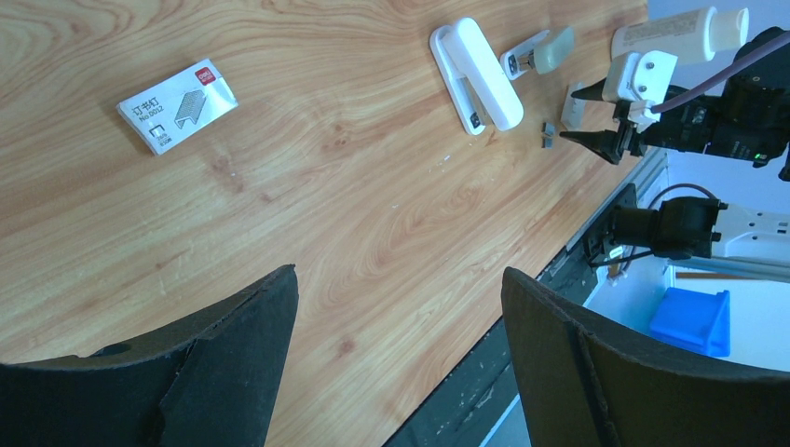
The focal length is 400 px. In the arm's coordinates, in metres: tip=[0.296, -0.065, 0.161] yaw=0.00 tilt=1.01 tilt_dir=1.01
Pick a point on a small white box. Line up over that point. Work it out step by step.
Small white box: pixel (173, 109)
Where the gripper would land: (247, 235)
Error right in the image: about -0.046 m
Error up in the image: about 0.074 m
Image right, in the arm's axes = (cos(yaw), sin(yaw)) = (cos(0.00), sin(0.00)) = (1.000, 0.000)
Image up, in the arm's axes = (-sin(yaw), cos(yaw)) = (0.000, 1.000)
Move = error right * image right + error up * image up = -0.046 * (1.000, 0.000) + 0.074 * (0.000, 1.000) = (-0.046, 0.074) m
Goal = tip + move = (0.296, -0.065) + (-0.046, 0.074) = (0.250, 0.009) m
Length of the move = sqrt((-0.046)^2 + 0.074^2) = 0.087 m
Lined up to begin with (within 0.02 m)? 0.087 >= 0.02, so no
